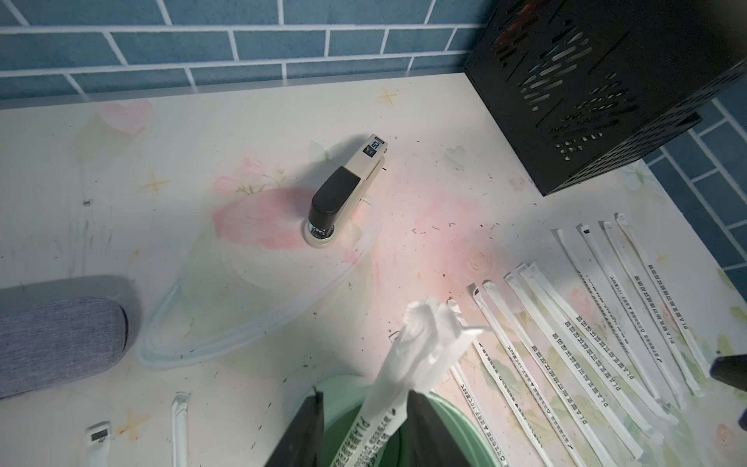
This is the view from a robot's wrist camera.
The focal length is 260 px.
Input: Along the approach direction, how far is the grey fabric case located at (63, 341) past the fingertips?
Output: Looks like 8.3cm.
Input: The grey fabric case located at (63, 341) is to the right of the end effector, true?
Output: nope
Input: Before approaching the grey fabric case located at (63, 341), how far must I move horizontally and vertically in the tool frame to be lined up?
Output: Shift 22.6cm left and 5.6cm down.
